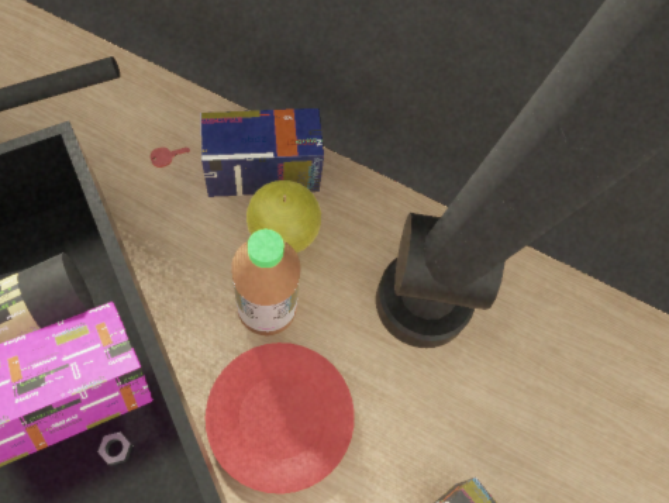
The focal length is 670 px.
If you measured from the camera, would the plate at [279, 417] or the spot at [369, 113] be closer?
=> the plate at [279, 417]
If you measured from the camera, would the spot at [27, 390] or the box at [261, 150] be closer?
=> the spot at [27, 390]
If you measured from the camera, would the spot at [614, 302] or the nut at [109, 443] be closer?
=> the nut at [109, 443]
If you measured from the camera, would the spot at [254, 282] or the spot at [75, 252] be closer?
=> the spot at [254, 282]
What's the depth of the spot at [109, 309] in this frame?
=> 56.3cm
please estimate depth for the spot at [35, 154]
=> 62.9cm
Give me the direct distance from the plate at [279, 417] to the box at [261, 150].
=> 26.9cm
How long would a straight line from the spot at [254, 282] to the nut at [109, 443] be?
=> 21.2cm
